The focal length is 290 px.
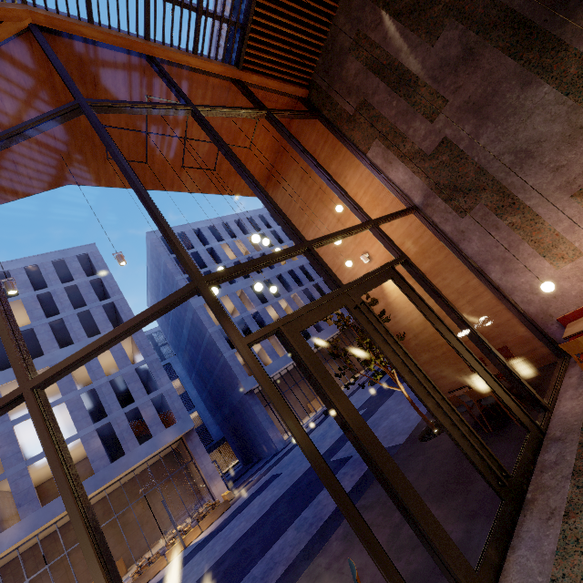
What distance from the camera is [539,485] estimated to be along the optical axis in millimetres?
3789

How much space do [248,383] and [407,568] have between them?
81.9 feet

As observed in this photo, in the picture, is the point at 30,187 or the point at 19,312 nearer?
the point at 30,187

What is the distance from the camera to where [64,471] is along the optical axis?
3.04 m

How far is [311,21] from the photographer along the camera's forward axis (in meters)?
7.21

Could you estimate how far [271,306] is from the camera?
114 ft

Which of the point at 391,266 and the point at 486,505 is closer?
the point at 486,505

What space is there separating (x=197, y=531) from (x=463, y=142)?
22942mm

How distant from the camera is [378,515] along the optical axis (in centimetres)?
571

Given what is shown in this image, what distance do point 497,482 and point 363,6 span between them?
31.5 feet

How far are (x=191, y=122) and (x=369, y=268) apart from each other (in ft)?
22.2

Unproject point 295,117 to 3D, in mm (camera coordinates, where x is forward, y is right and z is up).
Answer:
(8000, 112, 4762)

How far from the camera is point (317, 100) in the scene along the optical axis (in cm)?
845

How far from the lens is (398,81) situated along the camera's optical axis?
6742mm

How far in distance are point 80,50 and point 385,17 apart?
6749 mm

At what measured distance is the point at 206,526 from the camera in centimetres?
1781

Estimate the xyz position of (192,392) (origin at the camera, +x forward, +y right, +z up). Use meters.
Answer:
(49.25, -16.70, -17.01)

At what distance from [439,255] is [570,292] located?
8.47ft

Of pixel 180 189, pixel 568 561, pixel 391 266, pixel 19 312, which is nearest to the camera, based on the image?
pixel 568 561

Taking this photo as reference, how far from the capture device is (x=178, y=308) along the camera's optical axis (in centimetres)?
3409

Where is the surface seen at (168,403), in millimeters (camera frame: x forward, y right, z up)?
(24359, -10315, -9325)

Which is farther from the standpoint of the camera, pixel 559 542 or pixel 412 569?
pixel 412 569

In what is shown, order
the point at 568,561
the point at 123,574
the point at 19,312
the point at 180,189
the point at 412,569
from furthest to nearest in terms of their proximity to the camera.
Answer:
the point at 19,312, the point at 123,574, the point at 180,189, the point at 412,569, the point at 568,561
